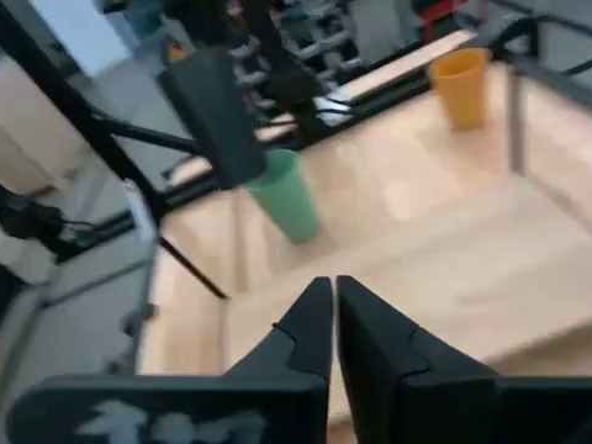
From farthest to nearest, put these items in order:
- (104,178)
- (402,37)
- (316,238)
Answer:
(104,178), (402,37), (316,238)

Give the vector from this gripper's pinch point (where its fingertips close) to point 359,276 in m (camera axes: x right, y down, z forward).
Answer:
(0.062, 0.043, 0.346)

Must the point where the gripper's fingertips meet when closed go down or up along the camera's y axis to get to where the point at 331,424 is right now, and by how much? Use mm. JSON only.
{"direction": "down", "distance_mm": 171}

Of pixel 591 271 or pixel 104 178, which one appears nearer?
pixel 591 271

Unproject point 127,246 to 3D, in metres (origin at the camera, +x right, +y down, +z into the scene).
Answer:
(-1.098, 0.157, 2.580)

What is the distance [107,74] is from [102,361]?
4692 millimetres

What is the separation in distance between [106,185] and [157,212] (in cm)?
281.9

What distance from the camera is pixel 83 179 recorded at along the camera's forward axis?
3654mm

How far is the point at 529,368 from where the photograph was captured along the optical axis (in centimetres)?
35.6

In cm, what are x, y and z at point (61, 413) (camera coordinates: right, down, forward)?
(-2.1, 1.7, 3.5)

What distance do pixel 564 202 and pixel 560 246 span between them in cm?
11.3

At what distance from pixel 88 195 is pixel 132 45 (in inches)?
106.79

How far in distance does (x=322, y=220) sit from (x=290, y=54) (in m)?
0.294

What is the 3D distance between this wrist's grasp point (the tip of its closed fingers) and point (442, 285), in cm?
32.8

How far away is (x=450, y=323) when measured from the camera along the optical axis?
0.371 meters

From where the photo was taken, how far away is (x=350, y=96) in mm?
842

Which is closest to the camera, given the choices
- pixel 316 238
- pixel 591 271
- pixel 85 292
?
pixel 591 271

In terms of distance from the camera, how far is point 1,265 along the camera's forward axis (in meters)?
2.520

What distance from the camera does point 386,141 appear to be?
0.699 m

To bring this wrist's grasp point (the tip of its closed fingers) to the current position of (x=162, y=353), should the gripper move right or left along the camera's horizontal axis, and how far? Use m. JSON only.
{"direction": "left", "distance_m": 0.200}

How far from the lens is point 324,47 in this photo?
2206 millimetres

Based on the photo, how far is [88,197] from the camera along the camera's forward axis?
3.279 meters

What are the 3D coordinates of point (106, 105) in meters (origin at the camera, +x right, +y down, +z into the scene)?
(-2.373, -1.459, 4.950)

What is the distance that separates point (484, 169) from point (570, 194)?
0.113m

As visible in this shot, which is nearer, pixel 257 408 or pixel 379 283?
pixel 257 408

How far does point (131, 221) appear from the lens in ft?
2.806

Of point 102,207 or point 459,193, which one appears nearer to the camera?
point 459,193
